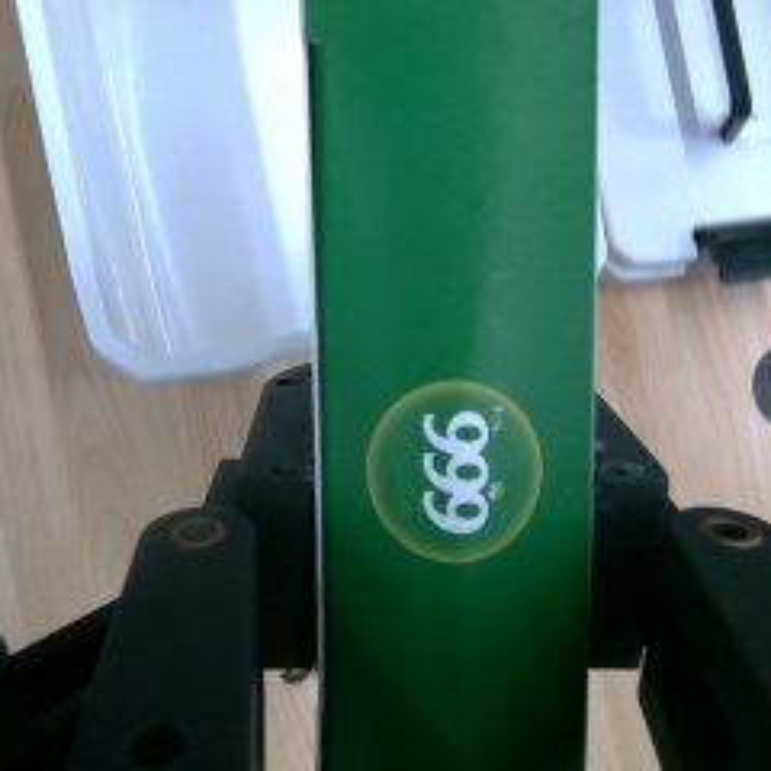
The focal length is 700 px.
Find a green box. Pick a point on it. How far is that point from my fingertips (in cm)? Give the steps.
Where the fingertips would meet: at (420, 425), depth ≈ 11.2 cm
Green box: at (454, 81), depth ≈ 6.6 cm
Ahead = object depth - fingertip depth = 6.6 - 11.2 = -4.6 cm
Right of the fingertips ≈ 0.0 cm
Down from the fingertips ≈ -3.5 cm
Straight-line distance = √(ahead² + right² + down²) = √((-4.6)² + 0.0² + (-3.5)²) = 5.8 cm
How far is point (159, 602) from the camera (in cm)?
6.3
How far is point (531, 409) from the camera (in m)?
0.07
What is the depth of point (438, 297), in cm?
6.8
